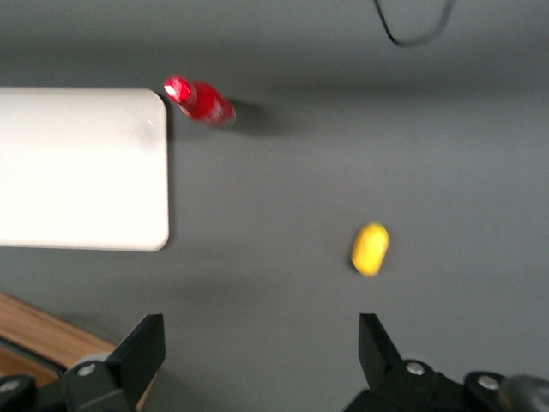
how much farther is point (11, 310) compared to point (120, 369)
(Unit: millimetres)

Point (11, 310) is farther by 462 millimetres.

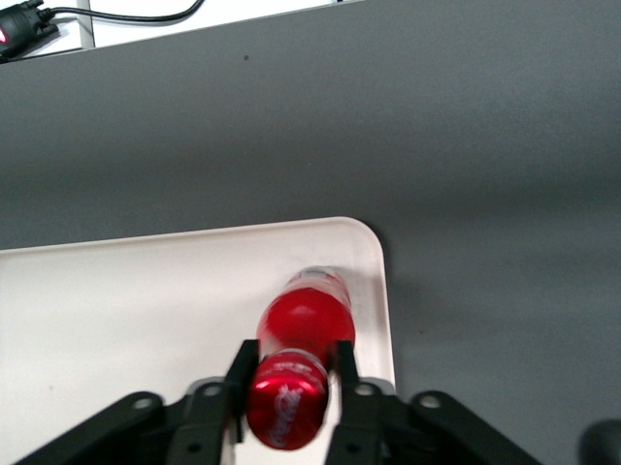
how much farther is point (262, 119) compared to point (132, 408)
(Unit: millimetres)

Point (262, 119) is farther by 217 millimetres.

